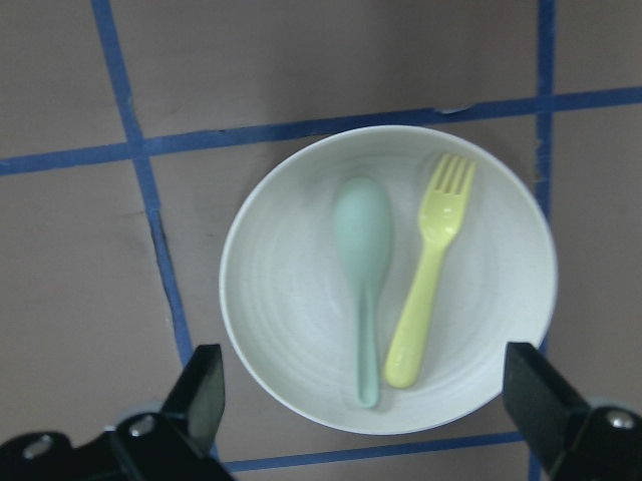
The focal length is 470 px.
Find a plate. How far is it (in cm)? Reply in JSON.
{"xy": [286, 300], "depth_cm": 30.7}
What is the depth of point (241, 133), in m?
0.274
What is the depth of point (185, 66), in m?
0.261
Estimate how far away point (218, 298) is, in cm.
30.8
